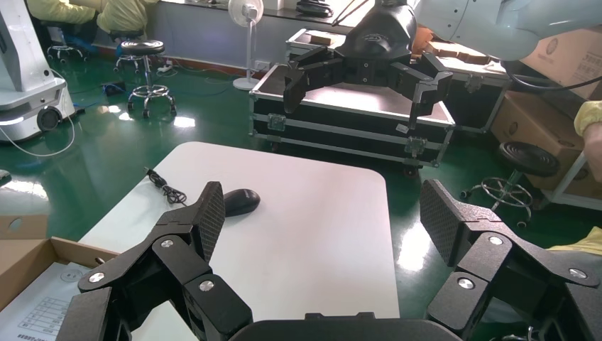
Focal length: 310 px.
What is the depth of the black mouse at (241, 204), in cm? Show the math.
Real size ~ 5.2 cm
Opposite edges: (240, 189), (243, 214)
Size in pixels = sqrt((243 - 240)**2 + (214 - 189)**2) = 25 px
Distance = focal length * real size / size in pixels = 310 * 5.2 / 25 = 64.5 cm
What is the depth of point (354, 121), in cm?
185.5
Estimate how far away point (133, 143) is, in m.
2.186
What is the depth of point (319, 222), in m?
0.641
